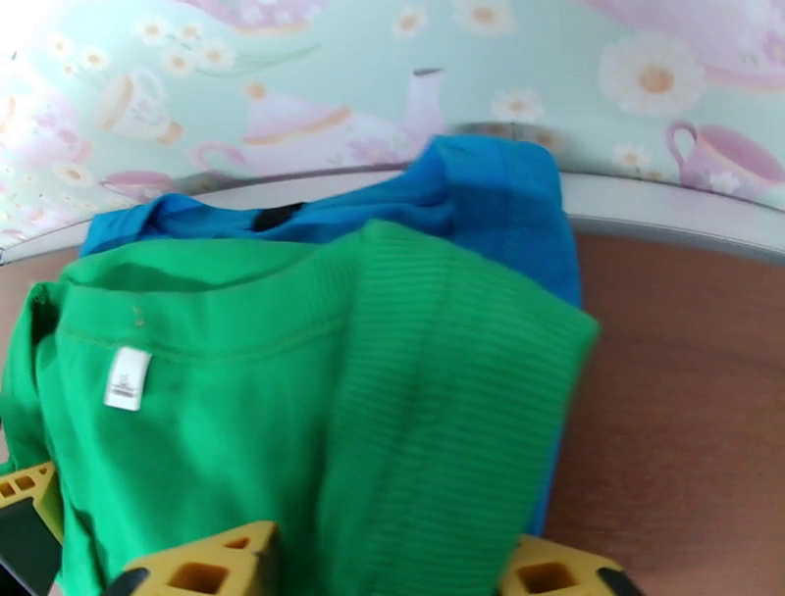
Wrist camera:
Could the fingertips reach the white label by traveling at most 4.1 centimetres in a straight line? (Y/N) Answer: N
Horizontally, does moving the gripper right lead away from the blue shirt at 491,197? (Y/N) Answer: N
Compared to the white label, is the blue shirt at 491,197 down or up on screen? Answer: Up
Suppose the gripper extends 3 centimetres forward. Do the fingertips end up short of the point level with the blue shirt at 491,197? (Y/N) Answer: Y
